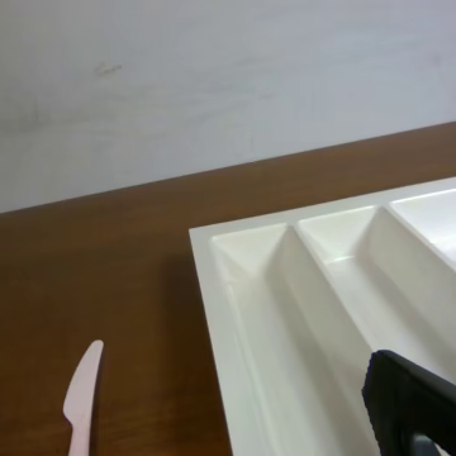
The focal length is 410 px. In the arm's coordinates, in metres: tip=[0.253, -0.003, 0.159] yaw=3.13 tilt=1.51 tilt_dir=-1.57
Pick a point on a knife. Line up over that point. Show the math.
Knife: pixel (77, 407)
Going straight down, the gripper lands: below the image
Offset right in the image ≈ -0.102 m
Offset up in the image ≈ 0.129 m
Image right, in the arm's axes = (cos(yaw), sin(yaw)) = (cos(3.13), sin(3.13)) = (-1.000, 0.012)
Image up, in the arm's axes = (-sin(yaw), cos(yaw)) = (-0.012, -1.000)
Move = offset right × image right + offset up × image up = -0.102 × (-1.000, 0.012) + 0.129 × (-0.012, -1.000) = (0.100, -0.130) m
Target = tip + move = (0.253, -0.003) + (0.100, -0.130) = (0.353, -0.133) m
Length of the move = √(0.100² + (-0.130)²) = 0.164 m
Already lined up (within 0.02 m)? 0.164 ≥ 0.02, so no
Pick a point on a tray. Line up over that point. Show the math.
Tray: pixel (423, 270)
Going straight down, the gripper lands: below the image
Offset right in the image ≈ 0.169 m
Offset up in the image ≈ 0.191 m
Image right, in the arm's axes = (cos(yaw), sin(yaw)) = (cos(3.13), sin(3.13)) = (-1.000, 0.012)
Image up, in the arm's axes = (-sin(yaw), cos(yaw)) = (-0.012, -1.000)
Move = offset right × image right + offset up × image up = 0.169 × (-1.000, 0.012) + 0.191 × (-0.012, -1.000) = (-0.171, -0.189) m
Target = tip + move = (0.253, -0.003) + (-0.171, -0.189) = (0.082, -0.192) m
Length of the move = √((-0.171)² + (-0.189)²) = 0.255 m
Already lined up (within 0.02 m)? 0.255 ≥ 0.02, so no
